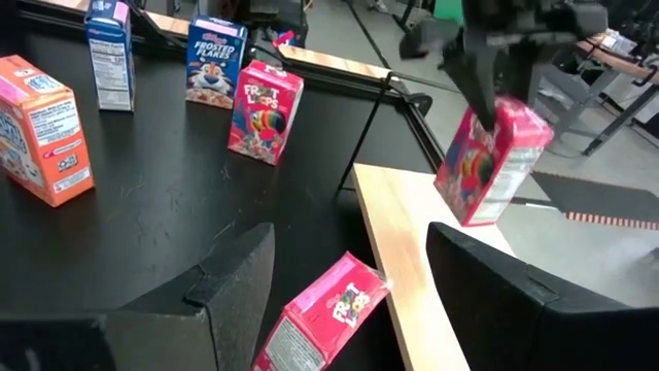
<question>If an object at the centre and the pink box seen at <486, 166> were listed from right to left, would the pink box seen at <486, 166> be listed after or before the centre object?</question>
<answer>before</answer>
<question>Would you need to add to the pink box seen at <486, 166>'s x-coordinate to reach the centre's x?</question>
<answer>no</answer>
